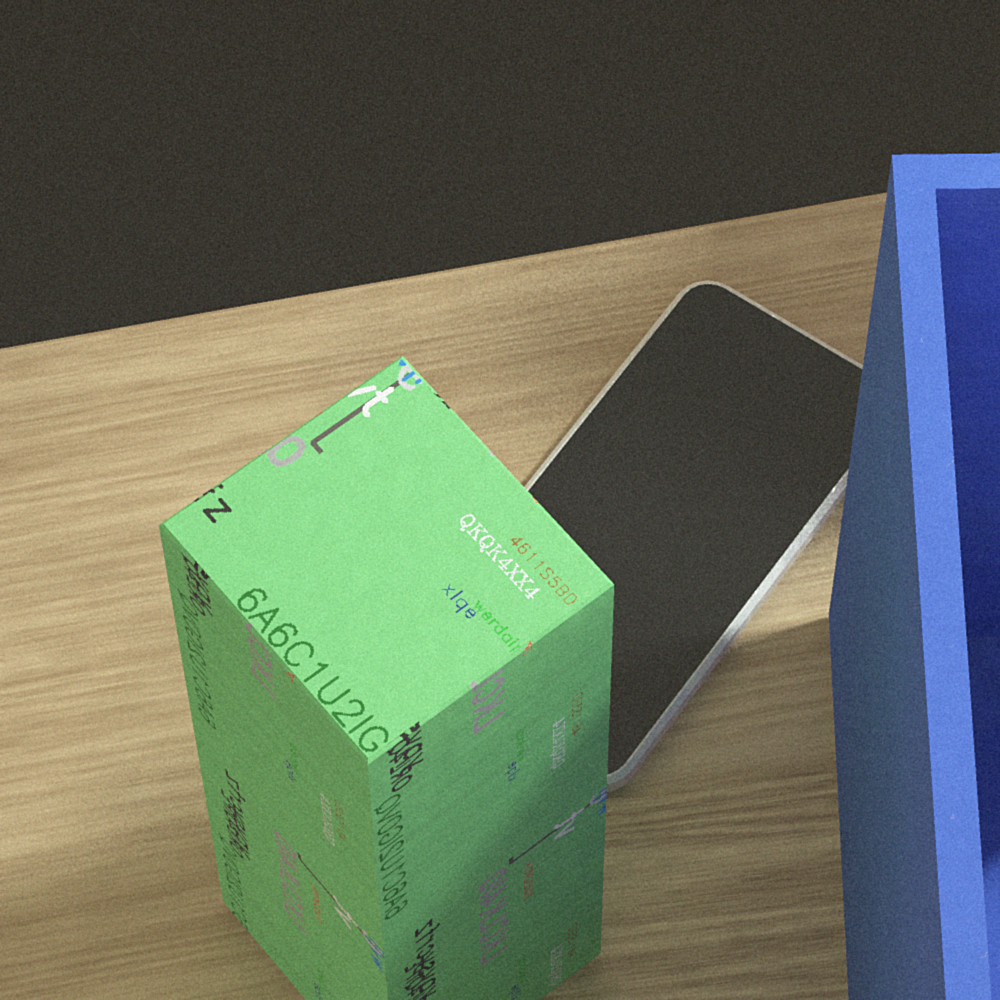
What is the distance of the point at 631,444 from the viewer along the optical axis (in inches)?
43.34

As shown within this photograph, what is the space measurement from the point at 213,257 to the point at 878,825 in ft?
4.306

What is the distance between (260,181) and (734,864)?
48.51 inches

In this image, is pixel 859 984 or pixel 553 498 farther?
pixel 553 498

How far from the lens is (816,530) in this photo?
1.094 metres

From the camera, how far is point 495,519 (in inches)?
34.09

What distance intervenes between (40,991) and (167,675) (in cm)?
9.3

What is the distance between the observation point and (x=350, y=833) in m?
0.888

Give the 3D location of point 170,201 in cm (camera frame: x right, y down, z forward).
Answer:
(-17.8, -16.1, 223.3)

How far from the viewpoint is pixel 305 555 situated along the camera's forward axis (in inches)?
33.95

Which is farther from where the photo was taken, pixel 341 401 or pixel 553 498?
pixel 553 498

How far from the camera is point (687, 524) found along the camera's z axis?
1089mm

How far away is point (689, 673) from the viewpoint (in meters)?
1.069

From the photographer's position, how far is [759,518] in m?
1.090

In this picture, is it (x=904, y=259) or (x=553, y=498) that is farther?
(x=553, y=498)

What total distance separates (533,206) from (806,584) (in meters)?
1.156

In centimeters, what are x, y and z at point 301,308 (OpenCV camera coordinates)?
(-5.4, -5.2, 113.1)

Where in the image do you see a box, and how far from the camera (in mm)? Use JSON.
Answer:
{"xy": [397, 706], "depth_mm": 846}
